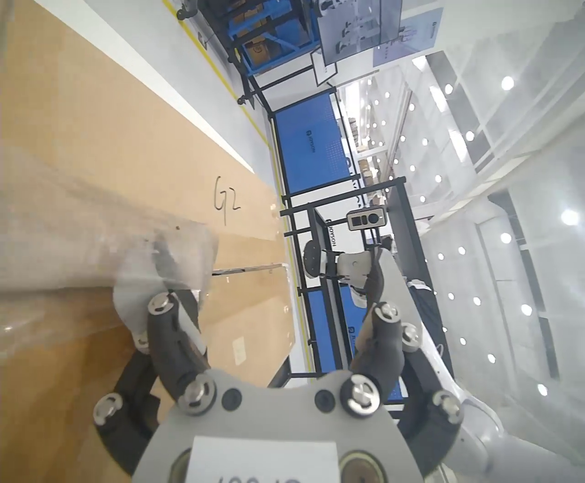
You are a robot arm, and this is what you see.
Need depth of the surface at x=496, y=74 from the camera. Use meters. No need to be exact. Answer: 3.02
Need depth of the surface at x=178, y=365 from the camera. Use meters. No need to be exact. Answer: 0.07
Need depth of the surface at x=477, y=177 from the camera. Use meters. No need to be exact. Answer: 3.82
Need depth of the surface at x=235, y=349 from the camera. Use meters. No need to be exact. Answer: 0.17
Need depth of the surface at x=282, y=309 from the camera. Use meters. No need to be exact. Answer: 0.29
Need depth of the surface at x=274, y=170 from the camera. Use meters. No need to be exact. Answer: 3.30
